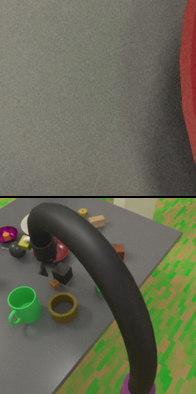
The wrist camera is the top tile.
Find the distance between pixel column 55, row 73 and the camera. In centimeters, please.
16.2 centimeters from the camera.
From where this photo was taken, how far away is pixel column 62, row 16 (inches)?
6.4 inches or so.
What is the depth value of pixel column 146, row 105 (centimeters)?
About 16.9 centimeters from the camera.
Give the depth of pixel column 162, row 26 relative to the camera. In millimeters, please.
Its depth is about 171 millimeters.
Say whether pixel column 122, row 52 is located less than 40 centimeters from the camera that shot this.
yes
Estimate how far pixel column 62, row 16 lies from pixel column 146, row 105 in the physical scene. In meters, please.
Around 0.038 meters.
